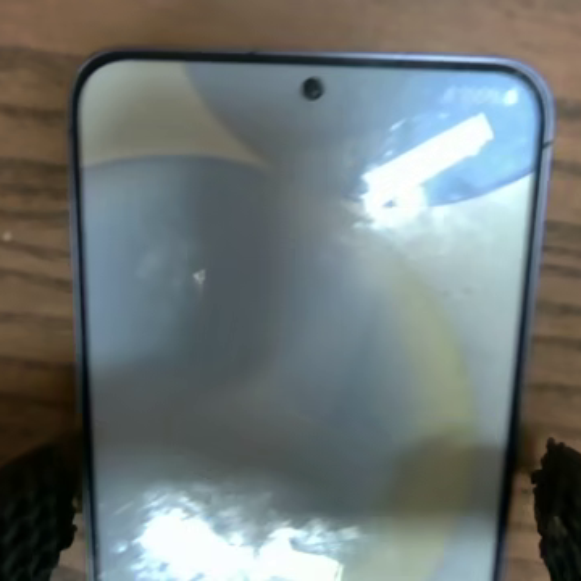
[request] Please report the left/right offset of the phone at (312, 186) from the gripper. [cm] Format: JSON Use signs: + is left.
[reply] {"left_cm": -0.5}
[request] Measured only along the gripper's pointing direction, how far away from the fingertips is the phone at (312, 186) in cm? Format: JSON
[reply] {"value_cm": 1.5}
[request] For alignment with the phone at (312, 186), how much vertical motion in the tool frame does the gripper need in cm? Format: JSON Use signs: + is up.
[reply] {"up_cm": 5.0}
